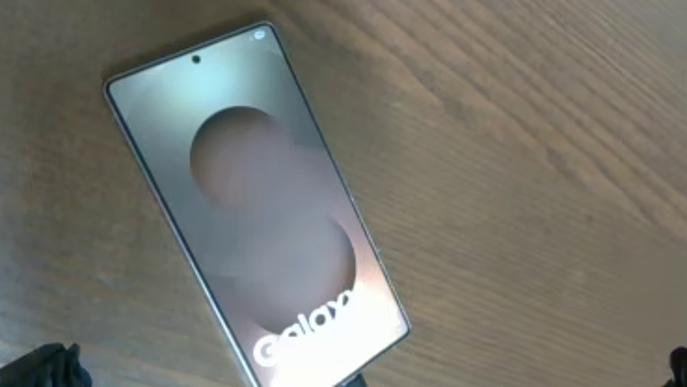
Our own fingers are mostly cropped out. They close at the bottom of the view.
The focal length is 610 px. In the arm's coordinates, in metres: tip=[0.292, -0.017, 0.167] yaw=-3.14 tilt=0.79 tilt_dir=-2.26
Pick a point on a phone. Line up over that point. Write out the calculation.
Phone: at (211, 108)
Spot straight below the gripper: (149, 294)
Offset right in the picture ≈ 0.018 m
Offset up in the picture ≈ 0.077 m
Picture right, in the arm's axes = (cos(yaw), sin(yaw)) = (cos(-3.14), sin(-3.14)) = (-1.000, -0.002)
Picture up, in the arm's axes = (-sin(yaw), cos(yaw)) = (0.002, -1.000)
Move = offset right × picture right + offset up × picture up = 0.018 × (-1.000, -0.002) + 0.077 × (0.002, -1.000) = (-0.018, -0.077) m
Goal = tip + move = (0.292, -0.017) + (-0.018, -0.077) = (0.274, -0.094) m
Distance to move = √((-0.018)² + (-0.077)²) = 0.079 m
Lined up before moving (within 0.02 m)? 0.079 ≥ 0.02, so no
